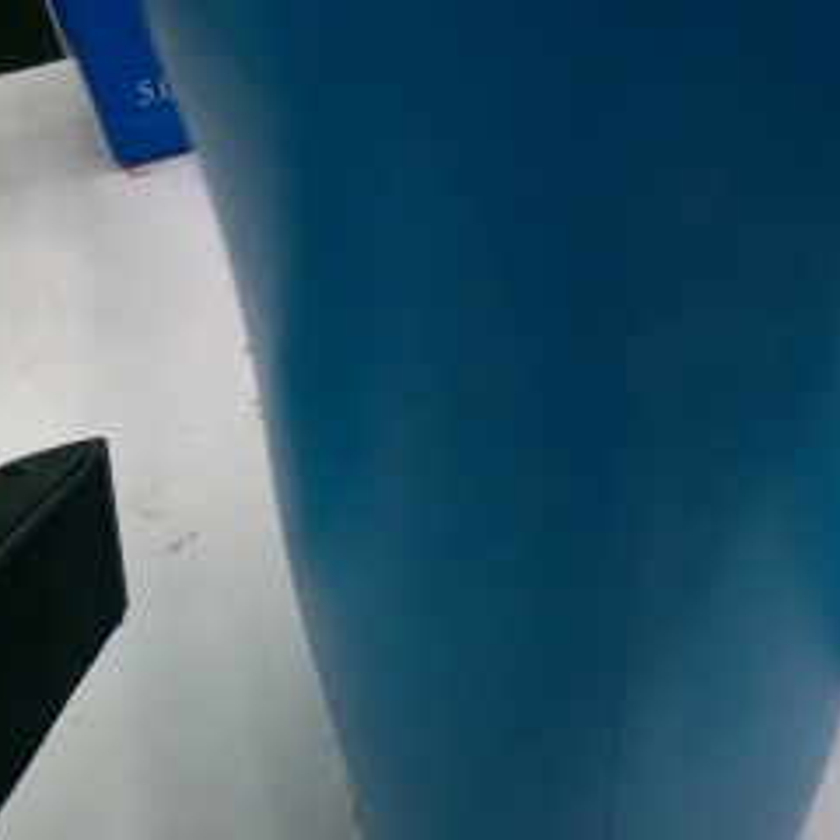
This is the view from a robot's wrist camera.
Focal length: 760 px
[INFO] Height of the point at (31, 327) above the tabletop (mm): 0
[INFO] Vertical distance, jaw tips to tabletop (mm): 58
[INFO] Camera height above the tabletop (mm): 138
